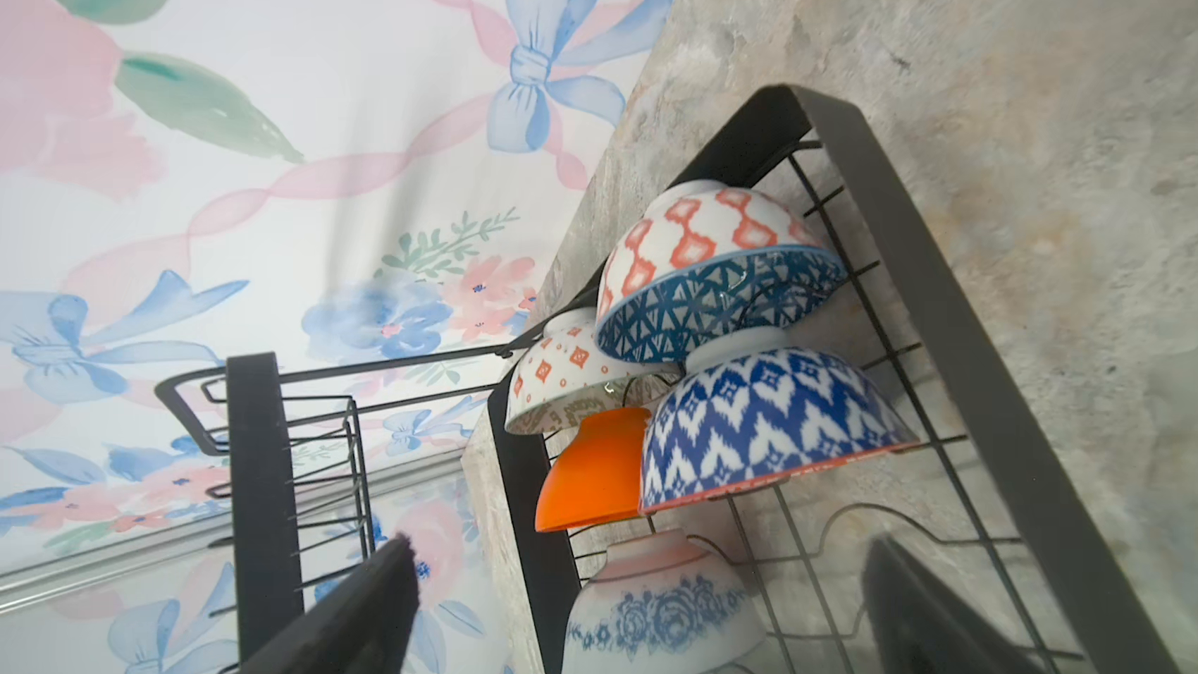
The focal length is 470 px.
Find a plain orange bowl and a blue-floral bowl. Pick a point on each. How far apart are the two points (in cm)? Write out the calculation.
Plain orange bowl: pixel (589, 493), depth ≈ 25.4 cm
Blue-floral bowl: pixel (664, 620), depth ≈ 23.1 cm
Gap across the image ≈ 6.3 cm
Depth gap = 25.4 − 23.1 = 2.3 cm
Distance = √(gap across the image² + depth gap²) = √(6.3² + 2.3²) = 6.7 cm
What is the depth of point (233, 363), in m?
0.22
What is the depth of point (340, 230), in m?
0.38
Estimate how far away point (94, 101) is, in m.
0.25
